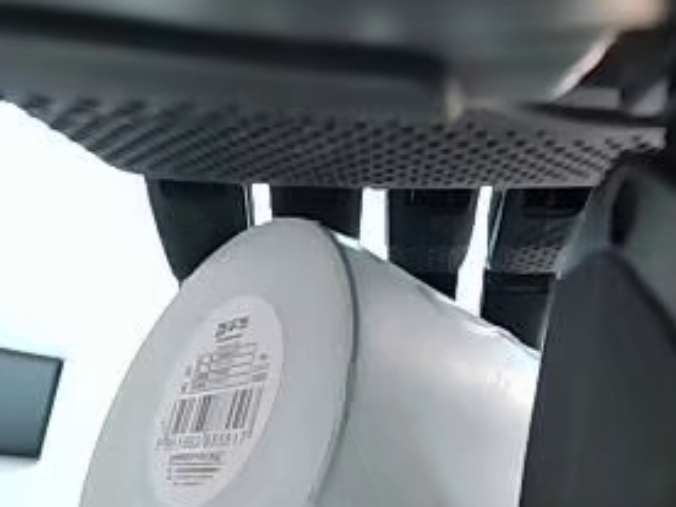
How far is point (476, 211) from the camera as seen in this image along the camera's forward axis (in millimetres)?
134

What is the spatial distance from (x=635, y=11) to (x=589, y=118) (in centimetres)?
2.3

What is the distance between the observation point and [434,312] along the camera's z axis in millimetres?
96

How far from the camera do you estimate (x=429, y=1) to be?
0.170ft

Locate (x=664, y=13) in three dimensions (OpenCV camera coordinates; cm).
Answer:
(2.1, -1.5, 5.0)

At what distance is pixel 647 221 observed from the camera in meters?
0.053

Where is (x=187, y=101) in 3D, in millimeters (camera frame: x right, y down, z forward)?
(-13, -13, 68)

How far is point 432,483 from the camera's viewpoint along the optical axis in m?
0.083

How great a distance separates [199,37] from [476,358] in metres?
0.056

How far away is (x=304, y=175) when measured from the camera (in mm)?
95

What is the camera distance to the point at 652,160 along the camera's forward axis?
54 millimetres

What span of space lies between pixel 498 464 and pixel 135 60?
2.43 inches

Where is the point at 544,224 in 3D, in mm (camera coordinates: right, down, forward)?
(36, -5, 126)

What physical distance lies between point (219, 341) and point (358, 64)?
0.059 m

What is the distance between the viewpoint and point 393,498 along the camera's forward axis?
0.080 m

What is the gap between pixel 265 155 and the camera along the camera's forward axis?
0.092m
